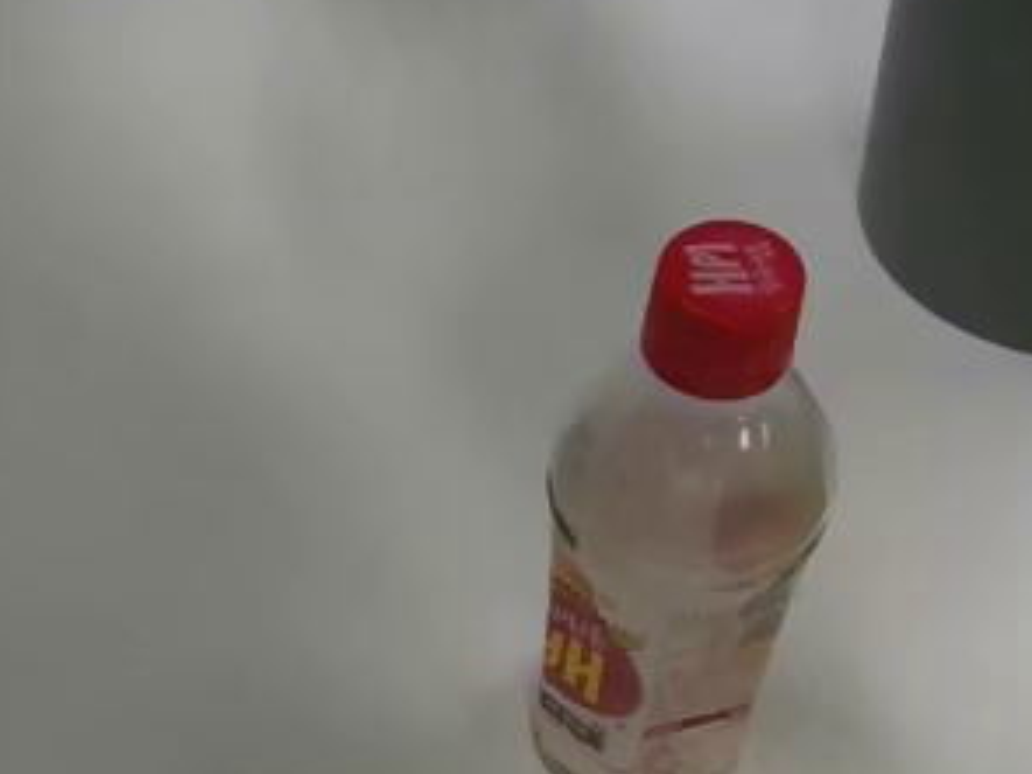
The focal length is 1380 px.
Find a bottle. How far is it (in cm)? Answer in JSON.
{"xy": [690, 502], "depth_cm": 30.2}
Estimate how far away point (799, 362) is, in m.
0.533
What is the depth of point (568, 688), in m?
0.387
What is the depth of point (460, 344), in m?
0.545
